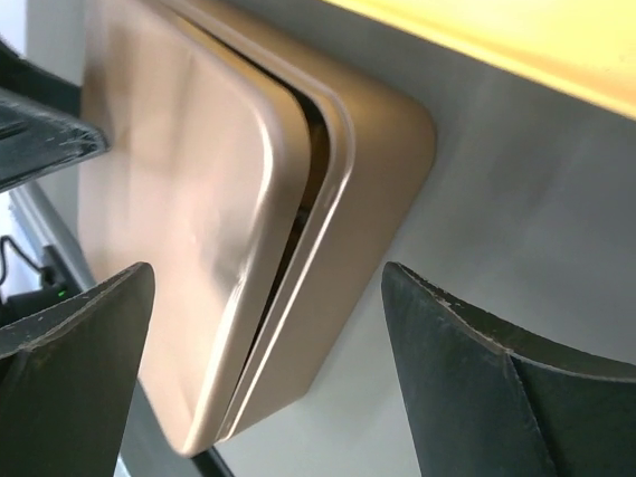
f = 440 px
The straight-line distance between the gripper tips and the yellow tray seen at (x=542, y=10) is 121 mm.
